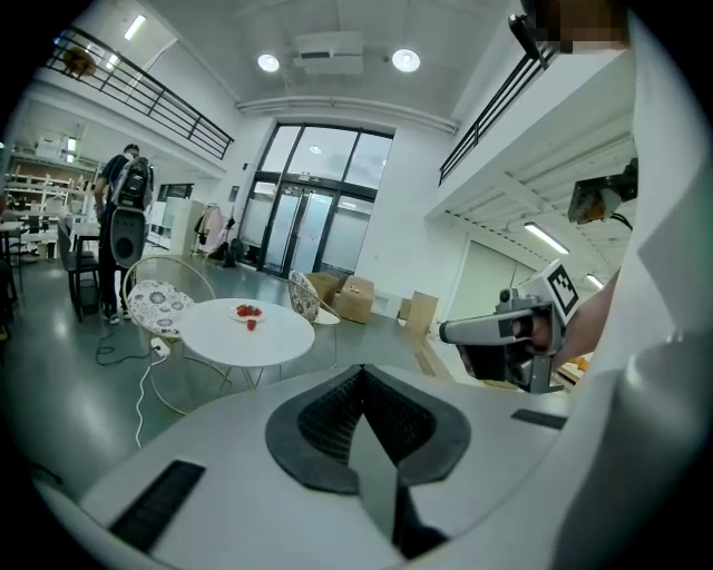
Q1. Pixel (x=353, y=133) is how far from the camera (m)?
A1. About 3.679 m.

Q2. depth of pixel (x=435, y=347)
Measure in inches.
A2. About 118.9 in.

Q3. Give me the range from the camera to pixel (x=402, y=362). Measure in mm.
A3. About 1982 mm.

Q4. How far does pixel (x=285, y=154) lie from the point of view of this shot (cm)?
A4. About 381.3 cm.

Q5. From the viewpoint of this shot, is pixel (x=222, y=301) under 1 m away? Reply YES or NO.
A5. YES.

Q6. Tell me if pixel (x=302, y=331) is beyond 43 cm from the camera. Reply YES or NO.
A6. YES.

